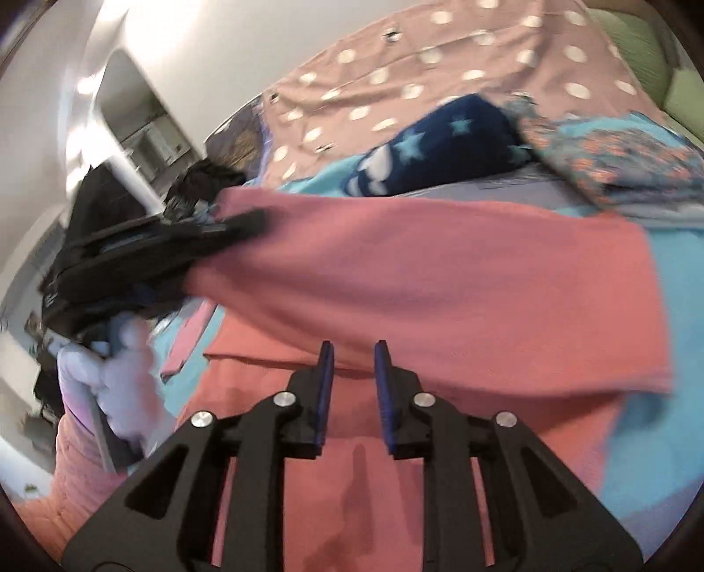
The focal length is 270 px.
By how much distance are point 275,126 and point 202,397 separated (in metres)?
1.115

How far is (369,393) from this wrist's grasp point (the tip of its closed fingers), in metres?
0.057

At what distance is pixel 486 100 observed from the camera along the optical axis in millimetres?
255

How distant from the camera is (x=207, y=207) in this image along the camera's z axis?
3.369 feet

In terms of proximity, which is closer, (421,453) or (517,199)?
(421,453)

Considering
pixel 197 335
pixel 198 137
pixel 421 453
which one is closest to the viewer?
pixel 421 453

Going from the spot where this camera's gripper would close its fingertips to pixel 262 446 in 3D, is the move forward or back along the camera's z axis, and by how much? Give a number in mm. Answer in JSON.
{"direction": "back", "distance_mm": 71}

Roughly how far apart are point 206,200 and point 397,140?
3.262 ft

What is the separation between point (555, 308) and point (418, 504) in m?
0.141

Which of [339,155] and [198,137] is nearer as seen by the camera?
[339,155]

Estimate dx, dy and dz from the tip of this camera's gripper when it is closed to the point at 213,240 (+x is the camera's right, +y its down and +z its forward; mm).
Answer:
(-87, -60, 20)

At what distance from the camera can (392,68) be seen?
0.715m

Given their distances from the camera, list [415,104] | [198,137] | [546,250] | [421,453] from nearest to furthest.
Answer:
[421,453] < [546,250] < [415,104] < [198,137]

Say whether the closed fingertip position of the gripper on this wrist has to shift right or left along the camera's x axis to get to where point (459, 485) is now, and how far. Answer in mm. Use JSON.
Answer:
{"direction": "right", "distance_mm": 23}

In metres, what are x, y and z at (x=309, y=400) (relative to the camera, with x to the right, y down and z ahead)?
(-0.015, 0.041, 0.084)

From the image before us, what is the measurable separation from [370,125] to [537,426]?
80.2 cm

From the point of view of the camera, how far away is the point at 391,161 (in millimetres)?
385

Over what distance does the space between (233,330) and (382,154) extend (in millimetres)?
341

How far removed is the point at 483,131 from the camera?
260 millimetres

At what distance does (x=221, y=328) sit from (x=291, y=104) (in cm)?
102.3

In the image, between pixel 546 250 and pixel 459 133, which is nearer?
pixel 546 250

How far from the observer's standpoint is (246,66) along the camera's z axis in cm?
98.3

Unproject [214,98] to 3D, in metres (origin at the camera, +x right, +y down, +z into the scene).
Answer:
(-0.810, -1.058, 1.169)

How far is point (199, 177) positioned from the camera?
106.0cm

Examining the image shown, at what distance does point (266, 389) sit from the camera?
0.212 m

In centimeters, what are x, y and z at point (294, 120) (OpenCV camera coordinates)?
(-24.2, -65.3, 95.9)

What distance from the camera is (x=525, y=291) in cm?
15.2
